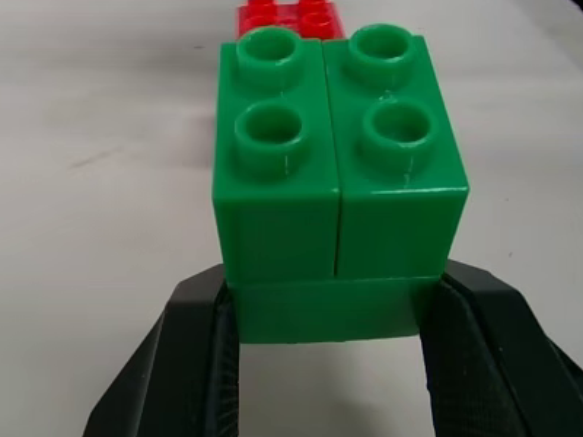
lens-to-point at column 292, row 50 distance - 9.0 cm
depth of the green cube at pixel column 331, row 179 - 7.6 cm
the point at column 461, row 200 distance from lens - 7.5 cm
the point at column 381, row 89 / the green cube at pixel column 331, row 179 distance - 2.0 cm
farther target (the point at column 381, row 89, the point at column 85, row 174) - the point at column 85, row 174
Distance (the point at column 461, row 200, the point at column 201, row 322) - 3.8 cm
